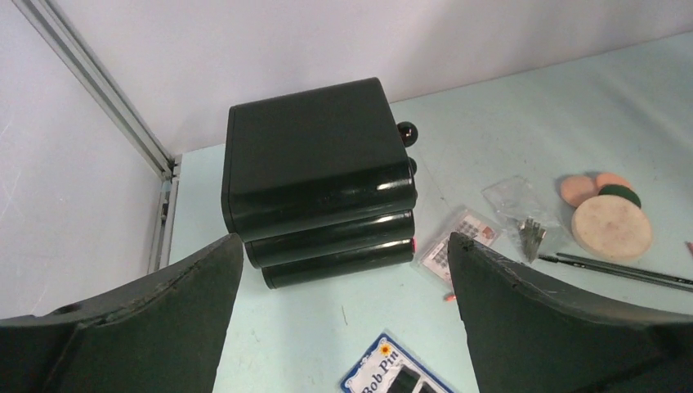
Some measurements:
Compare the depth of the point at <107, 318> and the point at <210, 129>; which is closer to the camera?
the point at <107, 318>
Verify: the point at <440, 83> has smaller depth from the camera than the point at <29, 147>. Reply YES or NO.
NO
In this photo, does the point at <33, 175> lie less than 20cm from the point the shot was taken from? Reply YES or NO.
NO
